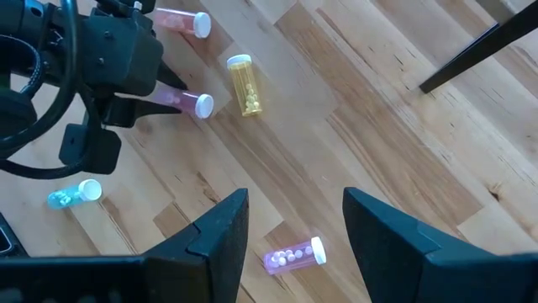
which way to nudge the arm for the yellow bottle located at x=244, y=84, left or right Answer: left
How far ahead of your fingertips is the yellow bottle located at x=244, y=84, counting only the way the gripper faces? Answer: about 9 inches
